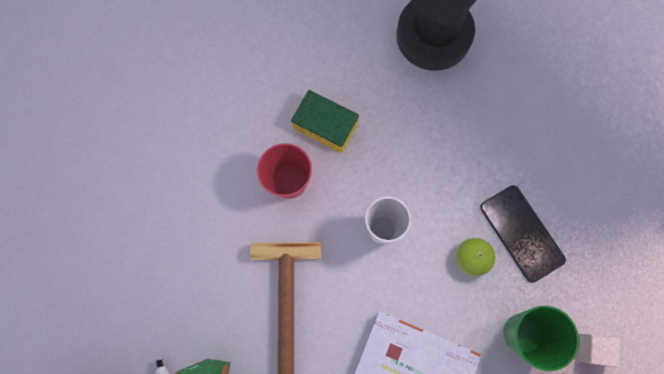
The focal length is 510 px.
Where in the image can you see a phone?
[523,234]

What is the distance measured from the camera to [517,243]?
0.812 m

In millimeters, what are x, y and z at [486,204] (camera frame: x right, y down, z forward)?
(251, 29, 827)

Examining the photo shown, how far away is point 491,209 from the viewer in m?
0.825

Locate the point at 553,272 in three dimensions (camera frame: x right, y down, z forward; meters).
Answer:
(0.354, 0.137, 0.809)

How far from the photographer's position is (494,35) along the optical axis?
2.959 feet

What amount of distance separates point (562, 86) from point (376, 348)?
1.781 ft

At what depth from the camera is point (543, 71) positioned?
88.5 cm

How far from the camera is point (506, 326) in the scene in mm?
773

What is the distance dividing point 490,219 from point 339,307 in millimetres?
281

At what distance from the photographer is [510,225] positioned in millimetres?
819

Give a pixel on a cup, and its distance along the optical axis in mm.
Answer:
(543, 337), 779 mm

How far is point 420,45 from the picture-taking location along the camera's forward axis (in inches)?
33.96

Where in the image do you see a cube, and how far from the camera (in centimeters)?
(599,350), 74.2 centimeters

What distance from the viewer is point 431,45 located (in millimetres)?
859

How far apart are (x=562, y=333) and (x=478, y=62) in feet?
1.523
